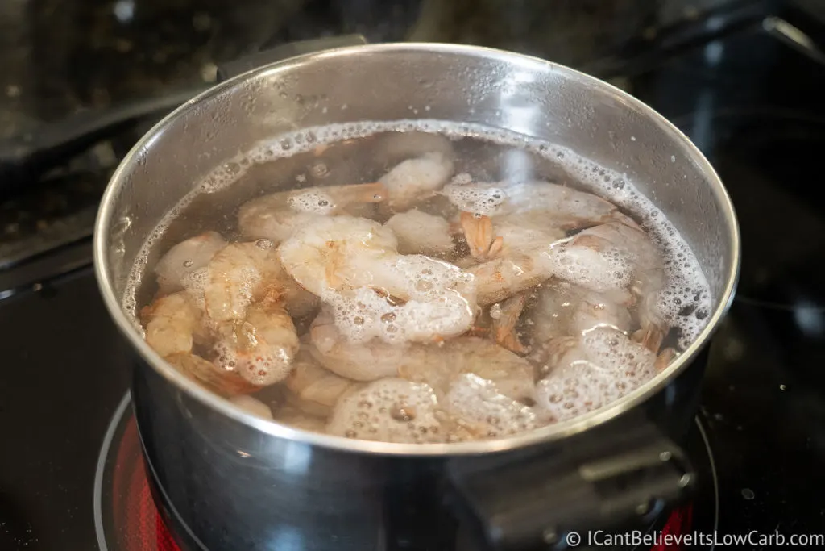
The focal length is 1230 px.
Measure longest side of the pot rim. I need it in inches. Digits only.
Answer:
6.8
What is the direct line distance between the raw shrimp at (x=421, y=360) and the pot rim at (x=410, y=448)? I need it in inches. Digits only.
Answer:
3.1
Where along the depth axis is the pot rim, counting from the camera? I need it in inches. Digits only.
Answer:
12.2
